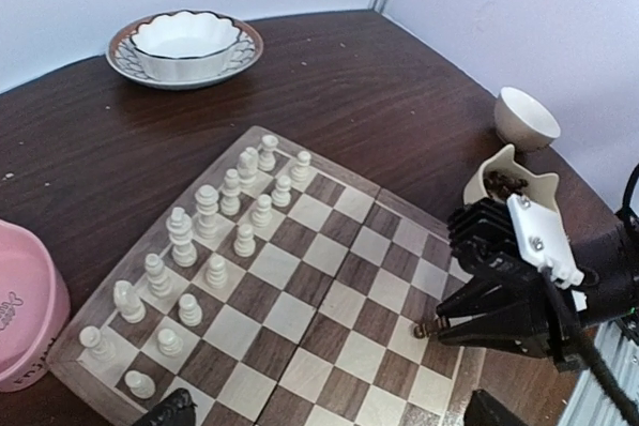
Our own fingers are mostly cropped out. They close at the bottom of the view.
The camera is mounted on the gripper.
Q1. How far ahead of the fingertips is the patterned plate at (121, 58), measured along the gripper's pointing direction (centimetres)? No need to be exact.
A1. 34 cm or so.

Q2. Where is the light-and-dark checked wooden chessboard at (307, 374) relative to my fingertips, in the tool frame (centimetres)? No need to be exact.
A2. The gripper should go 2 cm to the left, 10 cm down and 10 cm forward.

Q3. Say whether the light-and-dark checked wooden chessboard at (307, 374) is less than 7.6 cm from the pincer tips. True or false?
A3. False.

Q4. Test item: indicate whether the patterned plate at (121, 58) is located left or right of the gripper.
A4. Confirmed: left.

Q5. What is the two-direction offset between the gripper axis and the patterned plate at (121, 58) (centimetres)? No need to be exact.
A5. The alignment correction needed for the patterned plate at (121, 58) in the gripper's frame is 25 cm to the left and 13 cm up.

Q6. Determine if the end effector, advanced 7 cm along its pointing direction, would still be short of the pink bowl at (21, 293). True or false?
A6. True.

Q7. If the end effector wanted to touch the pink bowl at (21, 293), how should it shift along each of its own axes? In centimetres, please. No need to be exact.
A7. The hand-frame displacement from the fingertips to the pink bowl at (21, 293) is 24 cm to the left, 5 cm down and 10 cm forward.

